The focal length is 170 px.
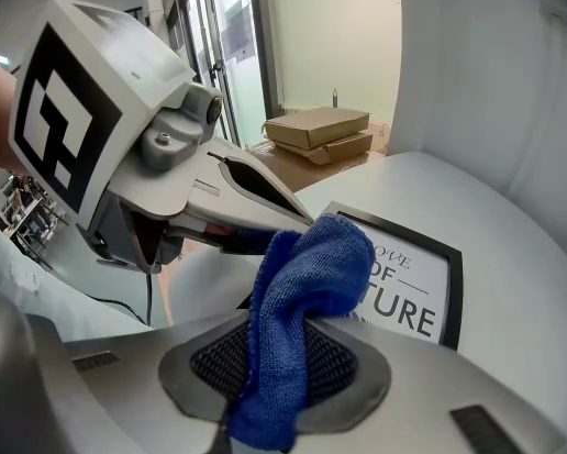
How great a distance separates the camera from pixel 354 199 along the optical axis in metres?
0.21

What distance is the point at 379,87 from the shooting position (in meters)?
0.55

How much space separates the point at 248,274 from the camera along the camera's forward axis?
0.14 metres

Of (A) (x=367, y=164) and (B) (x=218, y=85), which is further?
(B) (x=218, y=85)

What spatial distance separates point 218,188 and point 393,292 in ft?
0.47

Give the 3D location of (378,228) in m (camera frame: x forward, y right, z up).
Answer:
(0.159, 0.098, -0.001)

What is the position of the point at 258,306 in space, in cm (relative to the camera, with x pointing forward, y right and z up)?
(9.2, -1.4, -4.7)

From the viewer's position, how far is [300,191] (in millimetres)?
238

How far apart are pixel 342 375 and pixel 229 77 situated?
6.517 ft

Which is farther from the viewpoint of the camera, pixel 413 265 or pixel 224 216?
pixel 413 265

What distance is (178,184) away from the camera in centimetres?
6.5

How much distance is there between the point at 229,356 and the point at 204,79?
8.313 ft

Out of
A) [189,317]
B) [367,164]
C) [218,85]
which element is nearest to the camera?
[189,317]

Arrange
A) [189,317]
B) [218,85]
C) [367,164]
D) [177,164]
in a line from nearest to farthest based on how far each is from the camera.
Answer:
[177,164]
[189,317]
[367,164]
[218,85]

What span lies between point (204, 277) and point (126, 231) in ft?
0.34

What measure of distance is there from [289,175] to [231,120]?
1661 mm

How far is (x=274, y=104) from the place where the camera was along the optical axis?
3.379 ft

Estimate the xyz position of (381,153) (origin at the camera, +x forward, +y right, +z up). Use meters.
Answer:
(0.451, 0.306, 0.227)

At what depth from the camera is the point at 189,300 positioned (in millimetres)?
130

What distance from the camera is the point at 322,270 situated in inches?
3.69

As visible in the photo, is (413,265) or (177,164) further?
(413,265)

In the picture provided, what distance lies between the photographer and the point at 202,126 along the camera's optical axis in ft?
0.28

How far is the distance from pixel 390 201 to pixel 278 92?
120.4 cm
